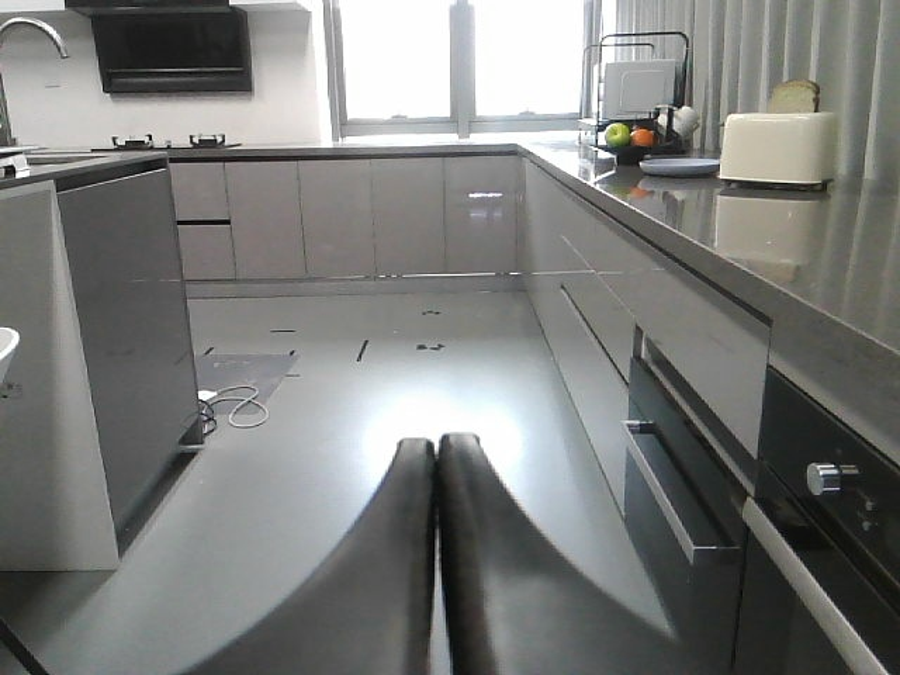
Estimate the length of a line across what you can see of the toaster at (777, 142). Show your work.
Physical span ≈ 14.5 cm
Endpoints: (777, 114), (777, 184)
Span in pixels = 184 - 114 = 70 px
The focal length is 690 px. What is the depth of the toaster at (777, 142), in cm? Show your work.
Depth = focal length × physical span / span in pixels = 690 × 14.5 / 70 = 142.9 cm
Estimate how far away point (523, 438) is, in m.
2.20
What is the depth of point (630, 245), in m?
1.42
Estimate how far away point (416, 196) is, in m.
3.86
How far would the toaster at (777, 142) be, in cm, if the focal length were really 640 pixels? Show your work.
Depth = focal length × physical span / span in pixels = 640 × 14.5 / 70 = 132.6 cm
